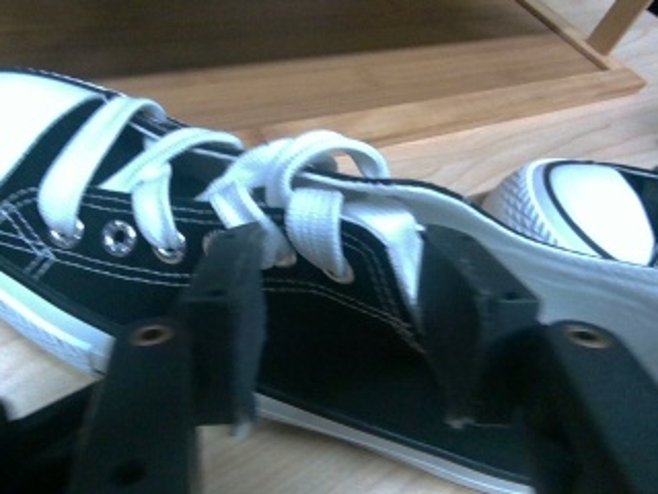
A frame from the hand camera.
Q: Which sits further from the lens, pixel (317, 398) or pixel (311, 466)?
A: pixel (311, 466)
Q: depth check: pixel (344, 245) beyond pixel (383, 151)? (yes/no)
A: No
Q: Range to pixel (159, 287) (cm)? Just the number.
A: 10.5
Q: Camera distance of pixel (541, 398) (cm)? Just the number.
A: 6.9
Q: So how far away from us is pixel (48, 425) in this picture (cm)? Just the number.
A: 6.1
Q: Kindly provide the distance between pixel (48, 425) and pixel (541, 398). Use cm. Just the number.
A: 7.2
